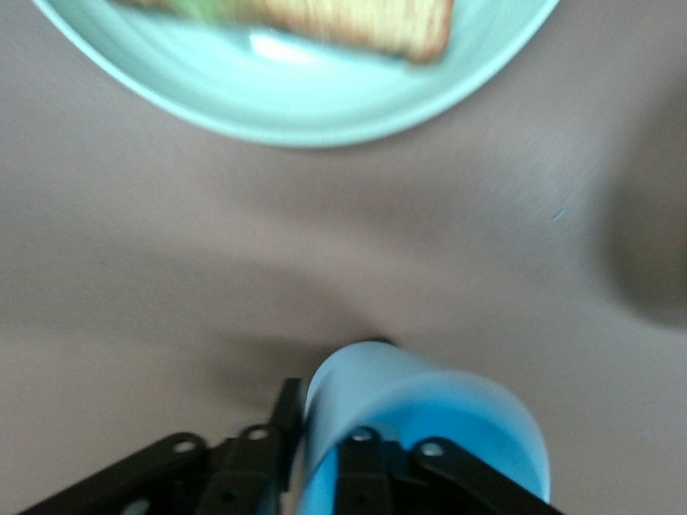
The distance between the camera and the cup at <429, 424> comes out to 180 mm.
Of the spot at <180, 412> and the spot at <69, 194>, the one with the larger depth is the spot at <180, 412>.
The spot at <180, 412> lies at a distance from the cup at <429, 424> of about 121 mm.
In this image, the depth of the spot at <306, 409> is roughly 172 mm.
Weighing the spot at <588, 499> against the spot at <439, 82> for camera distance, the nearer is the spot at <439, 82>.
The spot at <100, 220> appears at a camera distance of 174 mm.
